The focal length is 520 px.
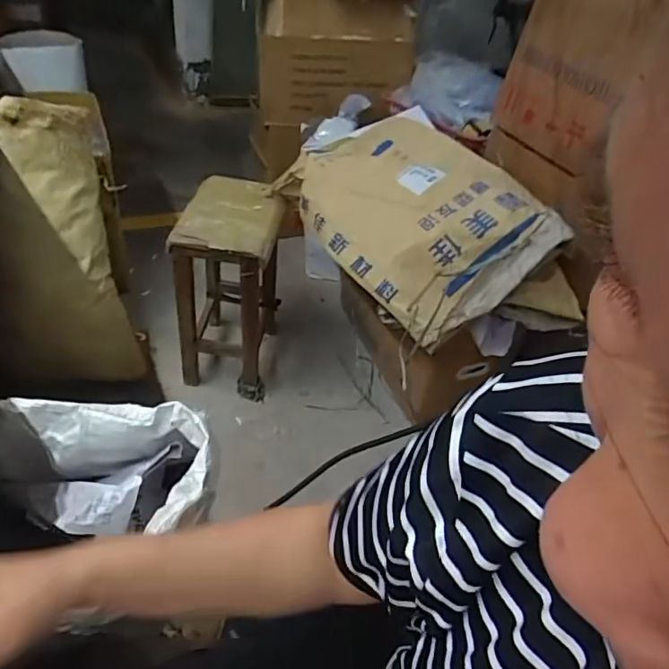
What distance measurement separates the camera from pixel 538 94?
1.462 metres

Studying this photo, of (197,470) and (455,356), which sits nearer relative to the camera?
(197,470)

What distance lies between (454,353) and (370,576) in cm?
109.2

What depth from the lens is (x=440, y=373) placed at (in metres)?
1.433

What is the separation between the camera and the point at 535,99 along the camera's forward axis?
146.4cm

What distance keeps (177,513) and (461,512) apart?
370 millimetres

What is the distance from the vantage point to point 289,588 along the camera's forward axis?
399 mm

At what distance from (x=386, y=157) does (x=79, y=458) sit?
118.2 cm

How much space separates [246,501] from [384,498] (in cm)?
117.6

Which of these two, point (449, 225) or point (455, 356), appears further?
point (455, 356)

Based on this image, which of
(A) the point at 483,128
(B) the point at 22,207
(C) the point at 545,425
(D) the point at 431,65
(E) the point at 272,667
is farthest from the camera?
(D) the point at 431,65

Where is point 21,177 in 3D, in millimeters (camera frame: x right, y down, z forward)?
(-752, -379, 1259)

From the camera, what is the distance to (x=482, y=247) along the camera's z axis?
1.157 meters

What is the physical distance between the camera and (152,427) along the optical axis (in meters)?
0.618

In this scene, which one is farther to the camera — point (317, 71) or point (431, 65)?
point (431, 65)

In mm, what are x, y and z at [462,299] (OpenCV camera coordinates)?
(271, -75, 1109)

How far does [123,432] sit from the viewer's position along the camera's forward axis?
0.611 meters

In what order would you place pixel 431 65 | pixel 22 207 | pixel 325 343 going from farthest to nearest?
pixel 431 65 > pixel 325 343 > pixel 22 207

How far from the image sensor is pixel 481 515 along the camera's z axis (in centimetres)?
26.3

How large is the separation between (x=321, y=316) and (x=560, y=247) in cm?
93.9

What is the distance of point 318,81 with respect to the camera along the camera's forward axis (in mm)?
2057

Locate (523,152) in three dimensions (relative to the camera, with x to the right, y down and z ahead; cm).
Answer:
(52.9, -50.9, 146.6)

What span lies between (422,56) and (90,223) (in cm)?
164.3
